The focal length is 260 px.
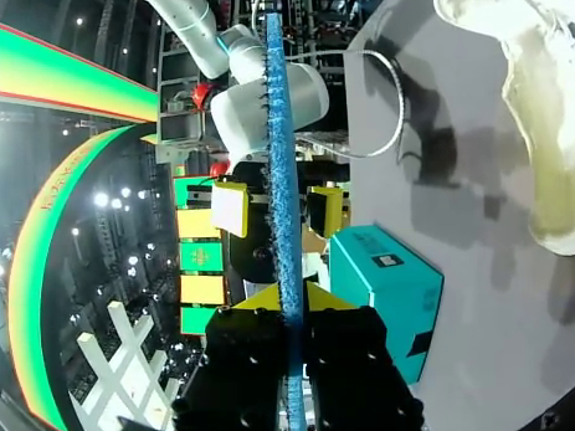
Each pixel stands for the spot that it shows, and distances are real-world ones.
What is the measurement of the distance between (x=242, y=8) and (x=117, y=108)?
11.446 ft

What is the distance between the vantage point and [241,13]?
1.949 m

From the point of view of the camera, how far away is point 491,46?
207 millimetres

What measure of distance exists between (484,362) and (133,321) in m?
6.911

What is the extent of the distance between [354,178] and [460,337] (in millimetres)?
686

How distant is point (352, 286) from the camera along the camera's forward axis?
2.593 ft

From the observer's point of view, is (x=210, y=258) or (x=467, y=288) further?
(x=210, y=258)

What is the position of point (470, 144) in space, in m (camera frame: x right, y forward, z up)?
(0.265, 0.305, 0.097)

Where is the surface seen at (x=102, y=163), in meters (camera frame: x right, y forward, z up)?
(-3.755, 4.263, 0.922)

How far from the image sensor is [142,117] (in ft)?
15.458

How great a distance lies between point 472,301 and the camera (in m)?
0.318

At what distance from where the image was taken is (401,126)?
50.9cm

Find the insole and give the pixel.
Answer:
(561, 127)

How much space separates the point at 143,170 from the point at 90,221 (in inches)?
84.11

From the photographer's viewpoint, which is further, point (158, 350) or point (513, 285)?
point (158, 350)

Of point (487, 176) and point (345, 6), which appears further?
point (345, 6)

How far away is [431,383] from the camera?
412 mm

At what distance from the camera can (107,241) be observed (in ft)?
15.540
